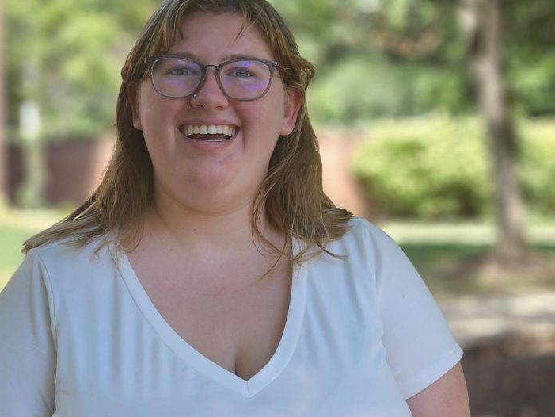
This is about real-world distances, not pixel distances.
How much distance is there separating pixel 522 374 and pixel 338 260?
6015 millimetres

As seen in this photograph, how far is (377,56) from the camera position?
139 feet

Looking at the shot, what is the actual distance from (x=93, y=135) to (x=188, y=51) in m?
37.9

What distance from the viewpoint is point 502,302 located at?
1191 cm

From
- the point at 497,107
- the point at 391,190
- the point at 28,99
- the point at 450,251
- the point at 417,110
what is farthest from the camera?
the point at 417,110

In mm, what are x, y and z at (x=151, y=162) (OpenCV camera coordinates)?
(-233, -86, 2119)

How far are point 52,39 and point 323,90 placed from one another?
12.5 m

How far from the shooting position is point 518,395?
7238mm

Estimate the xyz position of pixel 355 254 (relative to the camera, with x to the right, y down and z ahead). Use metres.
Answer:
(0.14, 0.08, 2.05)

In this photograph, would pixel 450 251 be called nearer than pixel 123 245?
No

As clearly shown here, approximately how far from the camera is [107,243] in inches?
77.7

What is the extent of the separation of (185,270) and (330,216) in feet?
1.06

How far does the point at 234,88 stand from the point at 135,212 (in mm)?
289

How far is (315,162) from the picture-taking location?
2243mm

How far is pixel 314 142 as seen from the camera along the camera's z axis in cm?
225

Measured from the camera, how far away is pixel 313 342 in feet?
6.32

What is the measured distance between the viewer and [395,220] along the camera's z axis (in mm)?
24925

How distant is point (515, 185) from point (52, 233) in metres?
12.7

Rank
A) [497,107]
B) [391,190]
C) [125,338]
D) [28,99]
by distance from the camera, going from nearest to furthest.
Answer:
[125,338] < [497,107] < [391,190] < [28,99]

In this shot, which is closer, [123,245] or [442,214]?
[123,245]

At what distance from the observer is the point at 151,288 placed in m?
1.95

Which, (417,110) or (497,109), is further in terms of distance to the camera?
(417,110)

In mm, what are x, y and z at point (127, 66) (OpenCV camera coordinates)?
(-271, -256, 2055)
